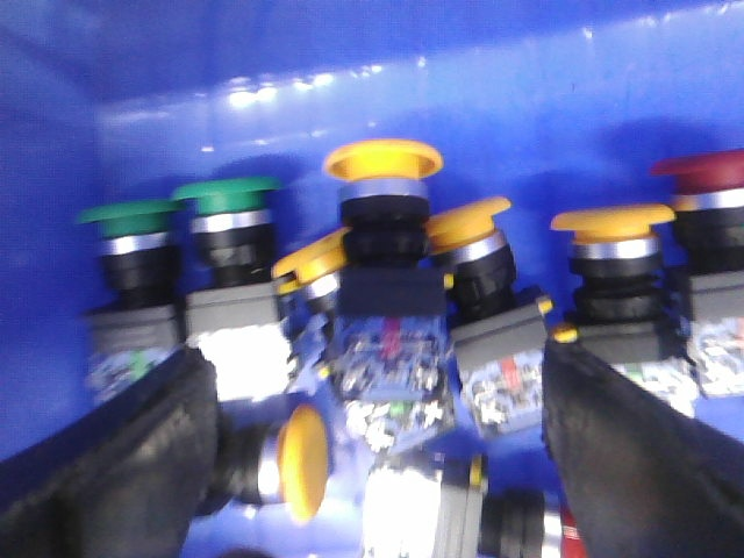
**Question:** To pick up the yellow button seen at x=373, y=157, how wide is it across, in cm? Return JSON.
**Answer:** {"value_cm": 1.1}

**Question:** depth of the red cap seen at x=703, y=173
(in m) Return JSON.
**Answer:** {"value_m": 0.179}

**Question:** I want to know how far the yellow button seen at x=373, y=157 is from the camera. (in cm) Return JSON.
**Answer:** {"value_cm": 17.3}

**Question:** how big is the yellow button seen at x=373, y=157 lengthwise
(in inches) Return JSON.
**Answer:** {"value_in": 1.4}

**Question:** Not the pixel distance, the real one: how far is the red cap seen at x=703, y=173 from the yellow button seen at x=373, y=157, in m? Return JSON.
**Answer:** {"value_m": 0.103}

